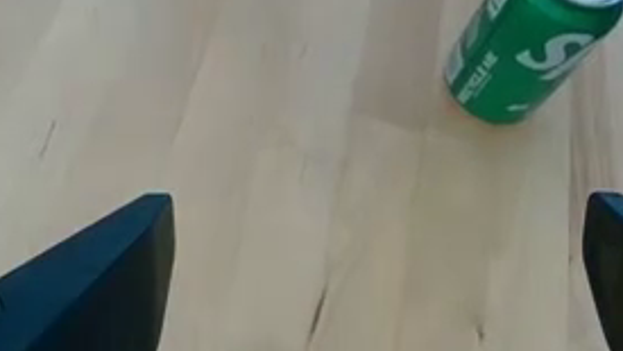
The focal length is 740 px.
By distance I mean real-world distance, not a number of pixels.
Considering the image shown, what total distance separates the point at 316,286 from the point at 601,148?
0.694ft

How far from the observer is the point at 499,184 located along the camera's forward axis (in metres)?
0.443

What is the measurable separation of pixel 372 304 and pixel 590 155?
0.586ft

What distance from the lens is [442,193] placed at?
1.417ft

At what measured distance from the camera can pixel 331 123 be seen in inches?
17.21

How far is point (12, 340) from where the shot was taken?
0.065m

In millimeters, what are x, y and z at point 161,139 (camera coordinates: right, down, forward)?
(-84, -21, 412)

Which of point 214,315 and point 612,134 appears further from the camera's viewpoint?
point 612,134

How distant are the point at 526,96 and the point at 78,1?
275 mm

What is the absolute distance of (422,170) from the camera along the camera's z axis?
0.436 metres

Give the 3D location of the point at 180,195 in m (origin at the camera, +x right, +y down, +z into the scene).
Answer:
(-0.071, 0.010, 0.401)

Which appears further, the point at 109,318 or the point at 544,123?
the point at 544,123

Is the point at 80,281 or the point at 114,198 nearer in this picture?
the point at 80,281

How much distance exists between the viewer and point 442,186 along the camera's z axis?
1.424 feet

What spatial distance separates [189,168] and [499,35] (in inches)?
7.26

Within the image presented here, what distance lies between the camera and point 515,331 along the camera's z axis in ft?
1.335

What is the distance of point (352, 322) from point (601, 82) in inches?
9.67

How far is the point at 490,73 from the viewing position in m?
0.417

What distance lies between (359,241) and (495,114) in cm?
11.7

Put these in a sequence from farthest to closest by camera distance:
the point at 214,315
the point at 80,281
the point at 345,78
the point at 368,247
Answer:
the point at 345,78 → the point at 368,247 → the point at 214,315 → the point at 80,281

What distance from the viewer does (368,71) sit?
0.458 meters

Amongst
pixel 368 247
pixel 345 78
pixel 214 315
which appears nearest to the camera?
pixel 214 315

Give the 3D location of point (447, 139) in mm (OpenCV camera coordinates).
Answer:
(83, -23, 448)
